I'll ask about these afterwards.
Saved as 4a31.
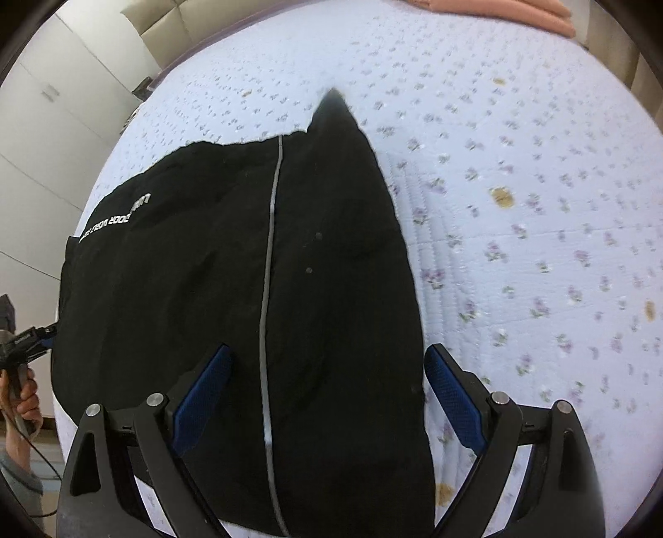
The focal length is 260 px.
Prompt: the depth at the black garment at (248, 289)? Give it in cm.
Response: roughly 12.6 centimetres

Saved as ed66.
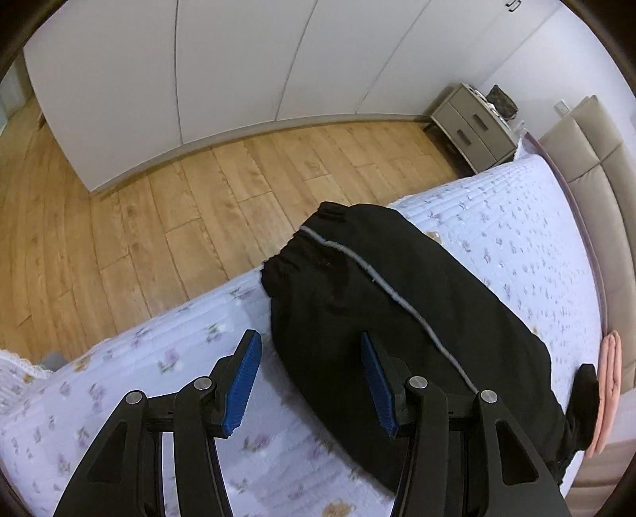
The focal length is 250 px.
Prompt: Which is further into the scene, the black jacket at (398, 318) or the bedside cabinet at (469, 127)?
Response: the bedside cabinet

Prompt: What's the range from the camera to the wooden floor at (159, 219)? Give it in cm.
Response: roughly 61.8 centimetres

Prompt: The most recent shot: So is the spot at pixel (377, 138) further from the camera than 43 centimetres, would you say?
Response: yes

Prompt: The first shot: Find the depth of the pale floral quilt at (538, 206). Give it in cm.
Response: roughly 12.8 centimetres

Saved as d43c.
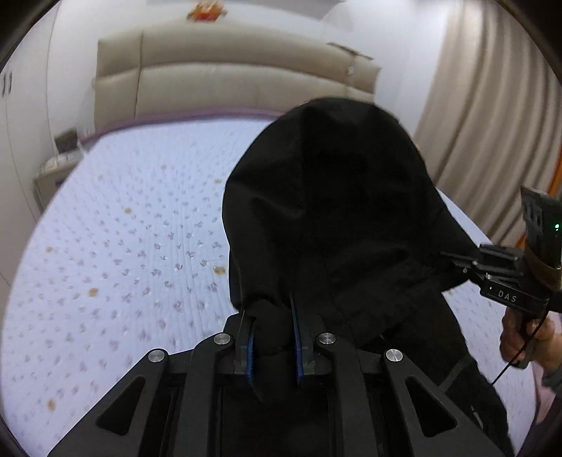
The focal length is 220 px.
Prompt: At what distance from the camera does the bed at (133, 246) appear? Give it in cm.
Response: roughly 32.5 centimetres

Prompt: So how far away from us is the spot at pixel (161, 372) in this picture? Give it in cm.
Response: roughly 5.5 centimetres

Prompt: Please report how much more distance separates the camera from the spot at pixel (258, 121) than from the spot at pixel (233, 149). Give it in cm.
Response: roughly 33.2 centimetres

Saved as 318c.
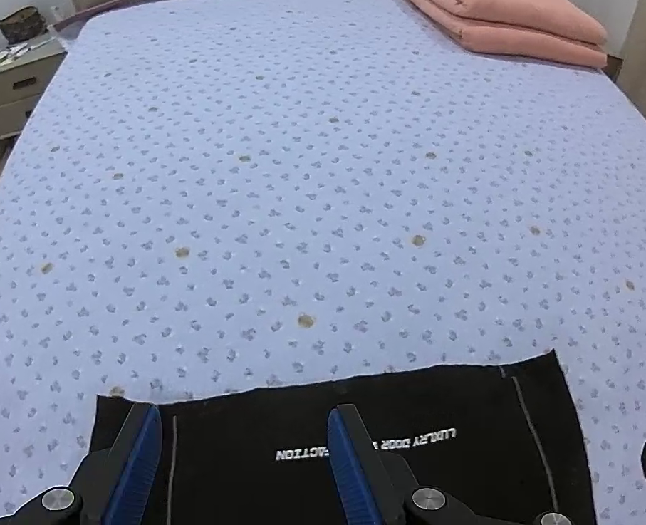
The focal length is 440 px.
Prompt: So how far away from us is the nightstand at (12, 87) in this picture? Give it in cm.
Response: roughly 129.6 centimetres

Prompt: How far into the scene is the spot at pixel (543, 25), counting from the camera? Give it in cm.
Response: roughly 101.6 centimetres

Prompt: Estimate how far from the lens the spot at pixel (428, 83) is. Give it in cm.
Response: roughly 92.5 centimetres

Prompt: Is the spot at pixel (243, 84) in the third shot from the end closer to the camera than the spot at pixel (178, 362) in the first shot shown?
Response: no

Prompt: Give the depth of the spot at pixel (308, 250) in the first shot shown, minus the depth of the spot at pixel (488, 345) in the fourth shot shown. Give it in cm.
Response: -41.8 centimetres

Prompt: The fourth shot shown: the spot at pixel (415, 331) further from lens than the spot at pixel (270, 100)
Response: no

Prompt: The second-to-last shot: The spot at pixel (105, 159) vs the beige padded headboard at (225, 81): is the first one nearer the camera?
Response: yes

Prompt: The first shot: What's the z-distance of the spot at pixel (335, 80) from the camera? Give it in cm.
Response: roughly 22.8 centimetres

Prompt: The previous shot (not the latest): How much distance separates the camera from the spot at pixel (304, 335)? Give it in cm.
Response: roughly 8.1 centimetres

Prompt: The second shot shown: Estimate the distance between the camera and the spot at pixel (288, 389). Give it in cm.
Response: roughly 11.9 centimetres

